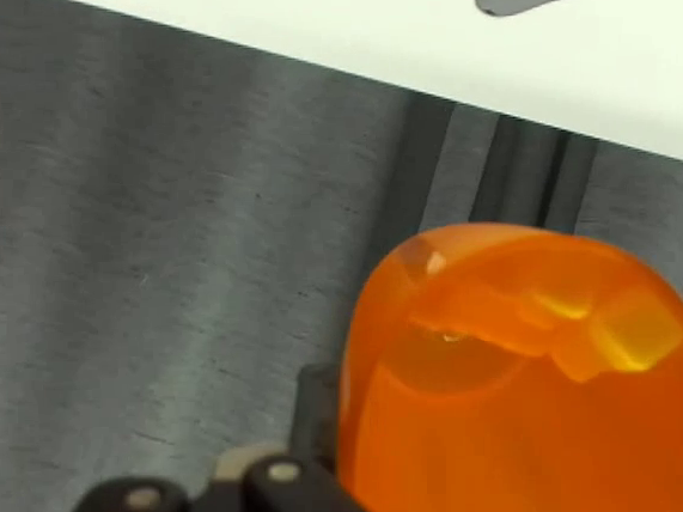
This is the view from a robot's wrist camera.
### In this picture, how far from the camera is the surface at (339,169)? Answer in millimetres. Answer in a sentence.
In this image, the depth of the surface at (339,169) is roughly 928 millimetres.

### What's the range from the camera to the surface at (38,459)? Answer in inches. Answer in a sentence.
Measured from the camera, the surface at (38,459) is 35.8 inches away.

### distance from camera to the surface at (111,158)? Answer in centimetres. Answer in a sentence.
In this image, the depth of the surface at (111,158) is roughly 94.0 centimetres.

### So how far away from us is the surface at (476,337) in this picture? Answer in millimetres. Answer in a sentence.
Measured from the camera, the surface at (476,337) is 179 millimetres away.

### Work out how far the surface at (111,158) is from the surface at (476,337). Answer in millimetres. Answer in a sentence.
In the real scene, the surface at (111,158) and the surface at (476,337) are separated by 817 millimetres, point to point.

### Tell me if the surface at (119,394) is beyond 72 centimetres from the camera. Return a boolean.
True

